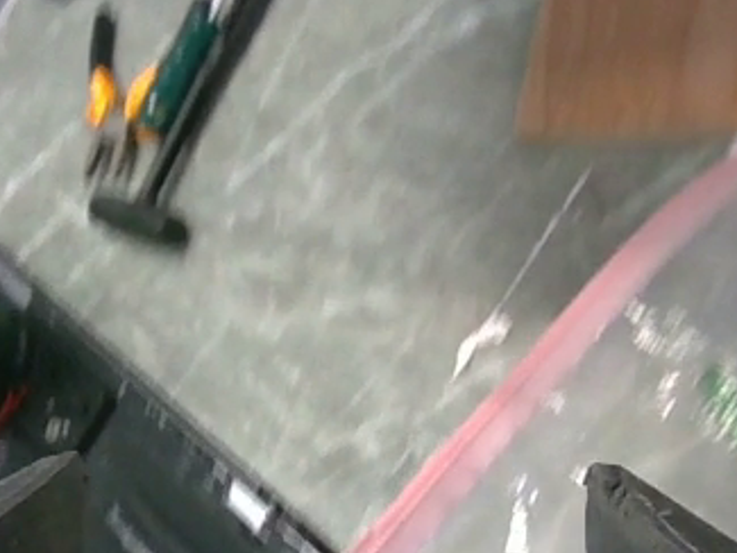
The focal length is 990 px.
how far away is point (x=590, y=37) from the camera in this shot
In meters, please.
Around 0.482 m.
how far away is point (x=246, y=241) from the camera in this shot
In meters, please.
Around 0.565 m.
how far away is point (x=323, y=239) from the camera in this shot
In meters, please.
Around 0.537 m.
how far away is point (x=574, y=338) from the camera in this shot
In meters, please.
Around 0.344 m.
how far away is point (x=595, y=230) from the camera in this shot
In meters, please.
Around 0.459 m.
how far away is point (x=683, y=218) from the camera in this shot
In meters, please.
Around 0.372 m.
